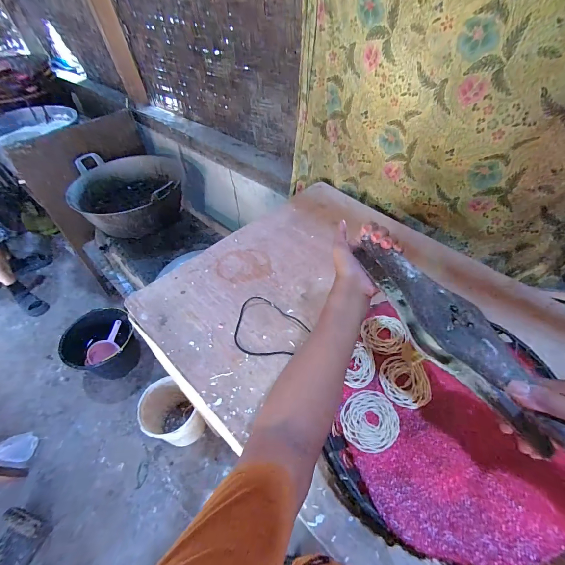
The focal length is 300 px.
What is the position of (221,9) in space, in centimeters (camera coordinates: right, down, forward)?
(-20.6, -93.0, 103.0)

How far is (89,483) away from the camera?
1310 millimetres

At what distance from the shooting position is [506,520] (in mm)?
339

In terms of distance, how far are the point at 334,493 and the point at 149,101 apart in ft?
6.646

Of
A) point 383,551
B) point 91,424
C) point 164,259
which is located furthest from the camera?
point 91,424

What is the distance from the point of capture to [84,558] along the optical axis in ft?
3.900

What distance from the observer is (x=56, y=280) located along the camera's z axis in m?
2.298

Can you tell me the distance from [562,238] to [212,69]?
4.396 feet

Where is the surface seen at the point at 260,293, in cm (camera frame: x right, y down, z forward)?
(-4.8, 2.3, 66.4)

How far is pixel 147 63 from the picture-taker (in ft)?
5.112

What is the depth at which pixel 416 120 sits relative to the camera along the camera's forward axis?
2.288 ft

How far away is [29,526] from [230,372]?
4.570ft

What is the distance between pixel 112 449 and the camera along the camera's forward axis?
1397mm

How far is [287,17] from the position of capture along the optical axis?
2.918ft

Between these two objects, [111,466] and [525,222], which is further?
[111,466]

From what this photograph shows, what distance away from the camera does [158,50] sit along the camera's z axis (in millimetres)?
1431

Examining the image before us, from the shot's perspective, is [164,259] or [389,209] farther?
[164,259]

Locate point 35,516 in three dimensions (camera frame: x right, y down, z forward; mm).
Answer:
(-1009, 957, 1236)

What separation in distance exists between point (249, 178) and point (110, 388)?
127.1 cm

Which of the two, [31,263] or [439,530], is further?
[31,263]

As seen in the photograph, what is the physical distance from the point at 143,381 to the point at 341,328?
1.607 m

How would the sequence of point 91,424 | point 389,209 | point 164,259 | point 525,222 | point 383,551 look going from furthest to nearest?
1. point 91,424
2. point 164,259
3. point 389,209
4. point 525,222
5. point 383,551

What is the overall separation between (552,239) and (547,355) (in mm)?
255
